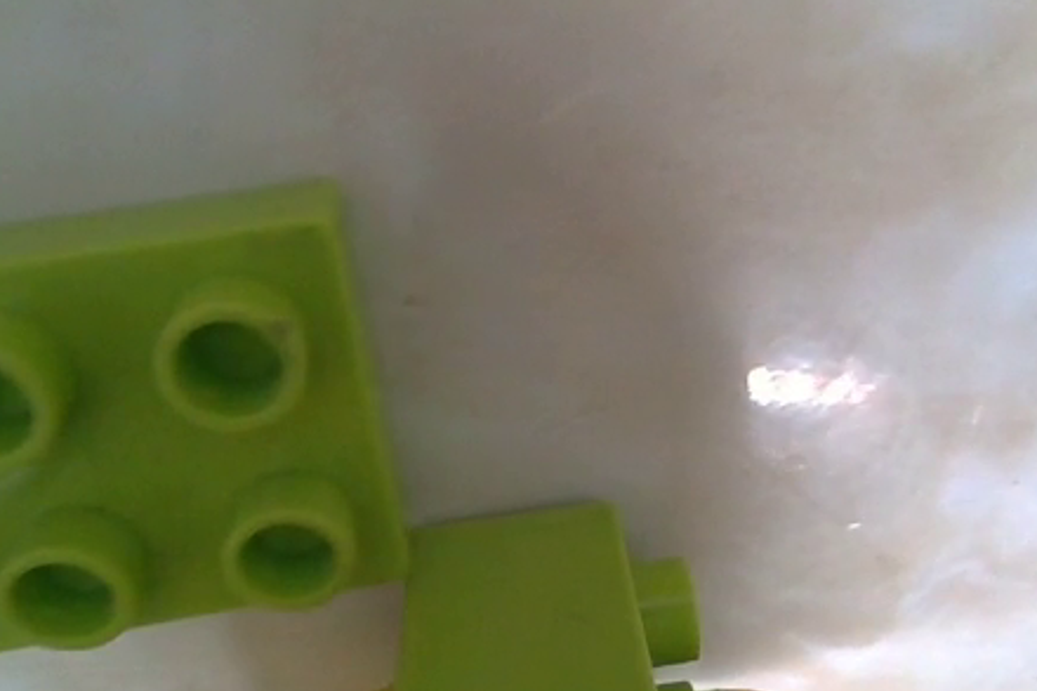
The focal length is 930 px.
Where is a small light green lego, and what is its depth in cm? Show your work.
Pixel: (111, 416)
Endpoints: (53, 221), (127, 627)
Size in pixels = sqrt((127 - 53)^2 + (627 - 221)^2) = 413 px
True size ≈ 3.1 cm
Distance = focal length * true size / size in pixels = 930 * 3.1 / 413 = 7.0 cm
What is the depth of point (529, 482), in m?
0.09
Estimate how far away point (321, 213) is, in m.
0.07
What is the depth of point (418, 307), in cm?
7.6
